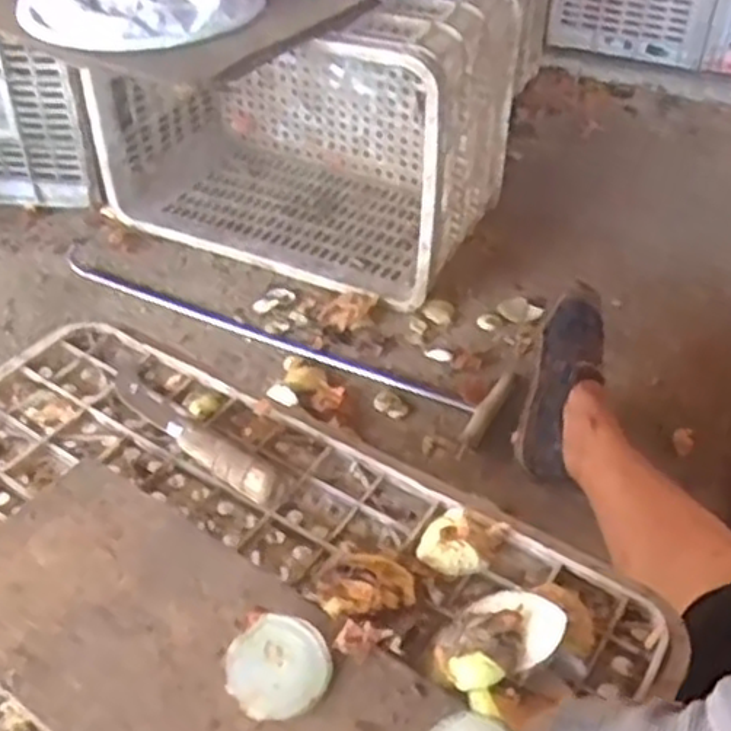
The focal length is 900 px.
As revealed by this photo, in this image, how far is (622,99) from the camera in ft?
5.224

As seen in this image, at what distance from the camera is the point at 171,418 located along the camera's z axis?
62.1 centimetres

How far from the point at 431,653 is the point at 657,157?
1213 millimetres

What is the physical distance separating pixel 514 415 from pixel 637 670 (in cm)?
58.4

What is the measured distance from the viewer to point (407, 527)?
1.834 ft

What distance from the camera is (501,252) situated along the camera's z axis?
4.081 feet

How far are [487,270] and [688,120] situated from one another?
1.973ft

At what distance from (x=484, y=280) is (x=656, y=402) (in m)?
0.269

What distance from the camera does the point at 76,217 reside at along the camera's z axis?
4.188 ft

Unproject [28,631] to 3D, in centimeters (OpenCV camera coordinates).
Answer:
(-17.7, 14.0, 47.2)

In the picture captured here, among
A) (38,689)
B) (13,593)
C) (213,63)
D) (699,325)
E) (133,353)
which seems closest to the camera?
(38,689)

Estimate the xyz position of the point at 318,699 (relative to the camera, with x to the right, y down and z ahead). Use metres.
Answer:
(-0.024, 0.167, 0.450)

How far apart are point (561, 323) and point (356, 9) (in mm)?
455

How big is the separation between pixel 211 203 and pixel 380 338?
37.7 centimetres

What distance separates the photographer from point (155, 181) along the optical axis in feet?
4.259

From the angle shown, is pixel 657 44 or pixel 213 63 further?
pixel 657 44

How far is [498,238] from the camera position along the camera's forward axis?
4.143ft

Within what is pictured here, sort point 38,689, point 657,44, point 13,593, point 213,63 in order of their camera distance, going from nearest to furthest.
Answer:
point 38,689
point 13,593
point 213,63
point 657,44

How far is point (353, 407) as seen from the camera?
1.034 m

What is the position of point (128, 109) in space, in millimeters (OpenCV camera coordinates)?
(-318, -344, 1209)

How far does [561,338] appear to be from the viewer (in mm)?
1142

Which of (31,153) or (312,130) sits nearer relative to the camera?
(31,153)

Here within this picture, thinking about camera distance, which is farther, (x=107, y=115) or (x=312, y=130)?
(x=312, y=130)
